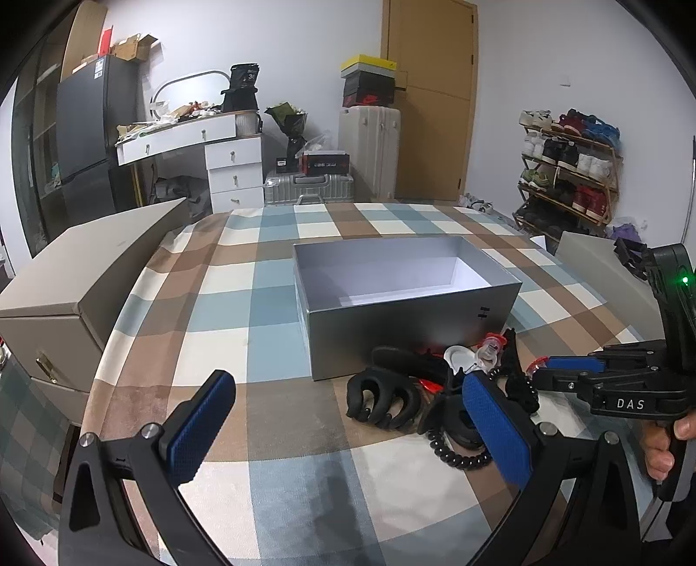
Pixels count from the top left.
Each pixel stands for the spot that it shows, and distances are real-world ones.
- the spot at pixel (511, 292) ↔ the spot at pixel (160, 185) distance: 2.02 m.
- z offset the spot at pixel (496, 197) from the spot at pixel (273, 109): 0.48 m.
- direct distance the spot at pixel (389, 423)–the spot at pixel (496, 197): 2.26 m.
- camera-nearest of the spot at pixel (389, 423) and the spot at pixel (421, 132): The spot at pixel (389, 423).
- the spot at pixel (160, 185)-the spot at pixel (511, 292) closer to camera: The spot at pixel (511, 292).
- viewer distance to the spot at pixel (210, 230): 0.40 m.
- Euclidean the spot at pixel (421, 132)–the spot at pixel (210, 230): 2.10 m.
